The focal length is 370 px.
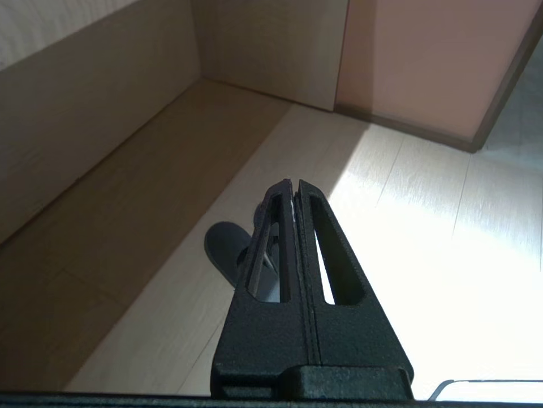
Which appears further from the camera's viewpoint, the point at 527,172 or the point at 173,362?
the point at 527,172

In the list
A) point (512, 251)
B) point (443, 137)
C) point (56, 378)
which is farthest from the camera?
point (443, 137)

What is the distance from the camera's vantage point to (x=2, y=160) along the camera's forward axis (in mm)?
800

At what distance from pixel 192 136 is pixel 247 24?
39.2 cm

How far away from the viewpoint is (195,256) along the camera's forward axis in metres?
0.856

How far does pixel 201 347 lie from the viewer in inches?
28.22

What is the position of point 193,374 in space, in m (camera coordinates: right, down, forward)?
(-0.147, 0.322, 0.683)

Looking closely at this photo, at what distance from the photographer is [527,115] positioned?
1248mm

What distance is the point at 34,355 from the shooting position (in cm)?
69.8

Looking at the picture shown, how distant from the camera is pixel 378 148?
3.683 feet

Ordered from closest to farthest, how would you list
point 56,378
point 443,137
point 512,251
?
point 56,378 → point 512,251 → point 443,137

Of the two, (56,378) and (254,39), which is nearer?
(56,378)

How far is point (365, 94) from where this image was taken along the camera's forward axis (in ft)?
3.777

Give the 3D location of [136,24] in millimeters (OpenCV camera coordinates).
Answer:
(-379, -502, 1014)

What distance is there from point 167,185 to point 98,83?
32.5 cm

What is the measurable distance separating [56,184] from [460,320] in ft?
3.354

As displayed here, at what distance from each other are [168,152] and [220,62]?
0.420m

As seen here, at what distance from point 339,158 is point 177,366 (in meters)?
0.706

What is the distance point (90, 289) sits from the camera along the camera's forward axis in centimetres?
79.4

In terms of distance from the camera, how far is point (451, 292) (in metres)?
0.807

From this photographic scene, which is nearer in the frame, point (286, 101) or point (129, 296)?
point (129, 296)

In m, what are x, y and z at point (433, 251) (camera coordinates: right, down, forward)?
(0.384, 0.112, 0.878)

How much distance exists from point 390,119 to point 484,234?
1.484 feet
